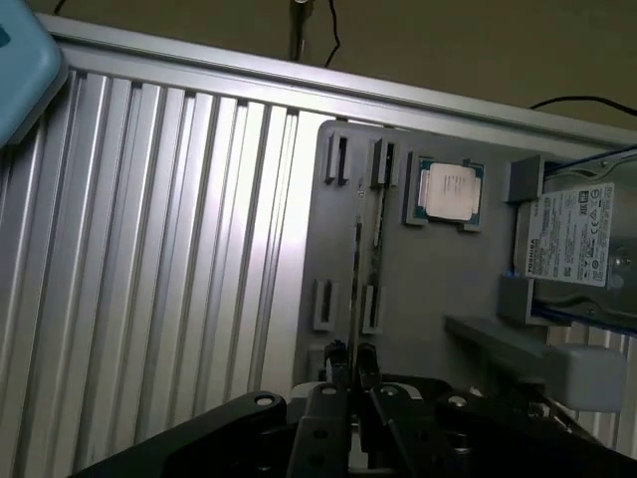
Prompt: Estimate the camera's range to the spot at <145, 358>.
Response: about 29.3 centimetres

Prompt: How far from the camera would you say the spot at <108, 124> is?
Response: about 29.0 centimetres

Prompt: How much distance lies between the spot at <108, 124> and the spot at <145, 358>, point to point?
Response: about 17.7 centimetres

